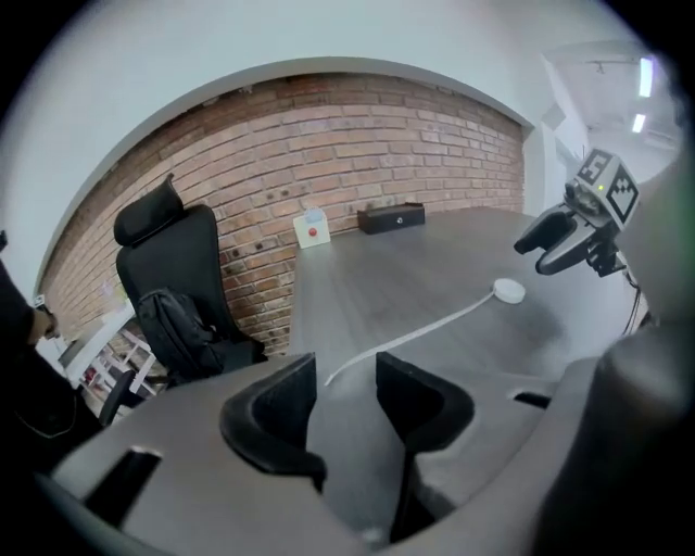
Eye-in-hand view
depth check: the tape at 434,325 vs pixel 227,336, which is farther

pixel 227,336

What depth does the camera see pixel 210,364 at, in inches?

around 15.1 inches

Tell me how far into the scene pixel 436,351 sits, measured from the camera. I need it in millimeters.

around 155 millimeters

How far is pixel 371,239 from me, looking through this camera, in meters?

around 0.544 meters

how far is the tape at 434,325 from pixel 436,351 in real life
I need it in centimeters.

around 4.0 centimeters

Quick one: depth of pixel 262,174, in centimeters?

around 53.9 centimeters

